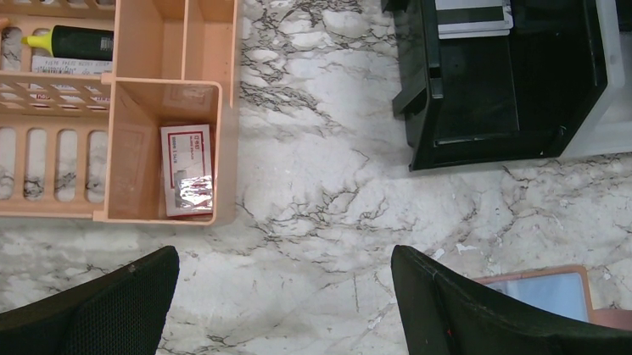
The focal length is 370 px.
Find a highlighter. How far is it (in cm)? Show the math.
Position in the image: (75, 42)
Endpoints: (66, 58), (69, 26)
Size in the image = √((69 − 66)² + (58 − 26)²) = 32 px
Actual size ≈ 2.4 cm
Distance from the camera = focal length × actual size / size in the image = 370 × 2.4 / 32 = 27.8 cm
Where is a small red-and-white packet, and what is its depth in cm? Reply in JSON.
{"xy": [186, 139], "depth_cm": 28.2}
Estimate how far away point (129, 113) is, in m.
0.232
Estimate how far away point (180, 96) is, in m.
0.235
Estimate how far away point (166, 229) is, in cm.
29.7
